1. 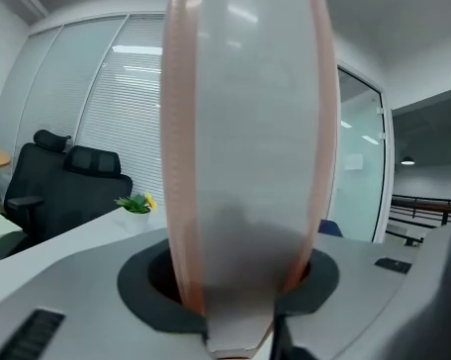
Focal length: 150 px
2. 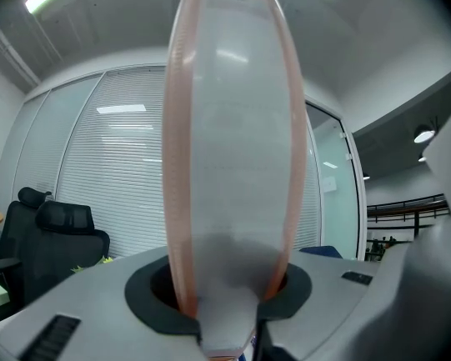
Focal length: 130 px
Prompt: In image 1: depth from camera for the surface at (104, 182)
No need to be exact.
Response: 79 centimeters

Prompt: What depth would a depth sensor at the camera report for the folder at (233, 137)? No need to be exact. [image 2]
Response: 5 centimeters

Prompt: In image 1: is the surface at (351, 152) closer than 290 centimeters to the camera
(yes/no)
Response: yes

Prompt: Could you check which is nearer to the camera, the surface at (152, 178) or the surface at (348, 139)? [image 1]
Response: the surface at (152, 178)

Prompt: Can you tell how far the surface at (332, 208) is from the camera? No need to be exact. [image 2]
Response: 133 centimeters

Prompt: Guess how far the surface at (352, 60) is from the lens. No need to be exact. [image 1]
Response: 109 centimeters

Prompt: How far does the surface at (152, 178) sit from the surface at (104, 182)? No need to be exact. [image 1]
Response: 31 centimeters

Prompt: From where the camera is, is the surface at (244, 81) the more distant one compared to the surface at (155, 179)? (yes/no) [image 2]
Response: no

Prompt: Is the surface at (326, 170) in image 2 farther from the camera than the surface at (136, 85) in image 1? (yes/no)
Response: yes

